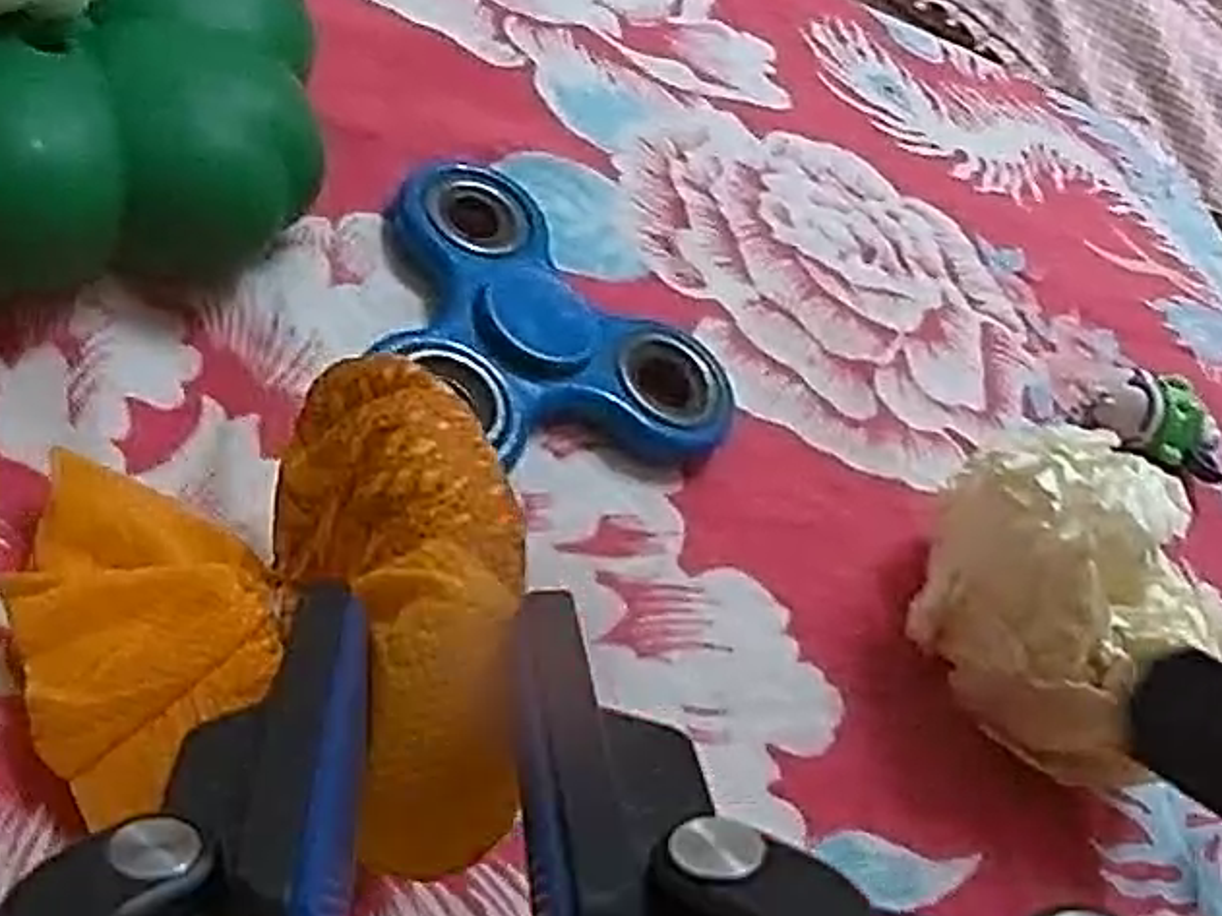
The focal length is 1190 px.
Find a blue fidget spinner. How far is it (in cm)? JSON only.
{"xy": [516, 341], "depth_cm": 19.4}
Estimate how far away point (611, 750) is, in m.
0.091
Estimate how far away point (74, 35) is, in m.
0.180
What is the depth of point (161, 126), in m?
0.175
